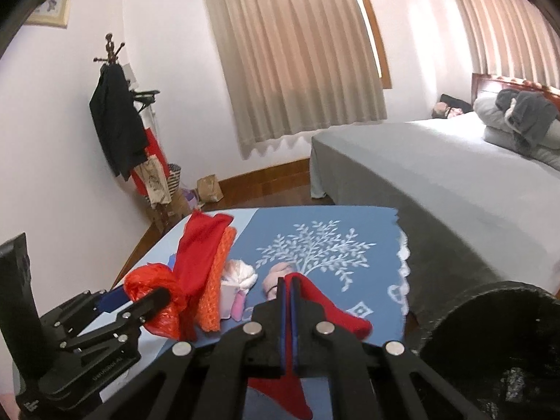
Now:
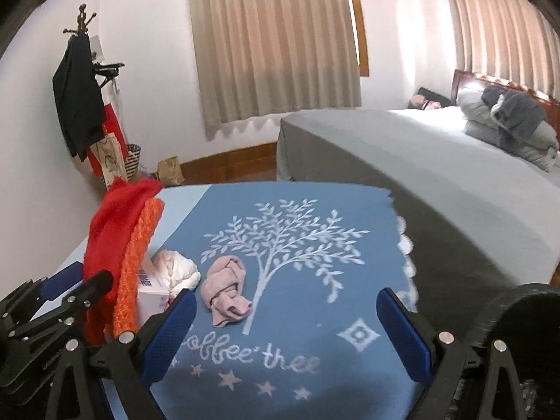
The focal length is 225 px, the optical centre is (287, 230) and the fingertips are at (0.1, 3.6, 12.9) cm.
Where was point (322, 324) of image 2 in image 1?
[337, 304]
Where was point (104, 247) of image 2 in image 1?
[195, 257]
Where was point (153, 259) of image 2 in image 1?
[225, 265]
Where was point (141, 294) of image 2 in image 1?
[223, 286]
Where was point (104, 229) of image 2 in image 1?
[192, 246]
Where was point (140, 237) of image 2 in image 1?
[223, 251]
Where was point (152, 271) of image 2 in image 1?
[225, 273]
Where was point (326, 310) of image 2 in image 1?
[340, 296]
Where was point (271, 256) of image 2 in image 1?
[305, 263]
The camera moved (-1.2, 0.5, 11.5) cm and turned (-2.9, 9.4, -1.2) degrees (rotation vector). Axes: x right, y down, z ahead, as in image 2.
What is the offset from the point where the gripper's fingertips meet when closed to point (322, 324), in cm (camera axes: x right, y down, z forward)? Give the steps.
Match in image 1: (337, 304)
Lens distortion: small
Without the rotation = (337, 304) rotated by (2.9, -9.4, 1.2) degrees = (297, 291)
Disparity in y = 291 - 324 = -33 px
Pixels from centre = 291 - 230 = 61 px
Depth = (focal length * move down - pixels from centre * move ahead) / disparity = (225 * 0.5 - 61 * 11.5) / (-33) = (112.5 - 701.5) / (-33) = -589 / (-33) = 17.8 cm
Right of the camera ≈ 3.0 cm
Down from the camera ≈ 8.0 cm
From the fingertips = (right, down, depth) - fingertips = (3.0, 8.0, 17.8) - (0.1, 3.6, 12.9) = (2.9, 4.4, 4.9) cm
If I closed now, would that point be between the fingertips? no
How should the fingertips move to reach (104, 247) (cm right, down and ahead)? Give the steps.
Match in image 1: (195, 257)
Lens distortion: too large to triangulate
Estimated depth ≈ 13.9 cm
Right of the camera ≈ -15.2 cm
Down from the camera ≈ 1.4 cm
From the fingertips = (right, down, depth) - fingertips = (-15.2, 1.4, 13.9) - (0.1, 3.6, 12.9) = (-15.3, -2.2, 1.0) cm
If I closed now, would that point be between the fingertips? no
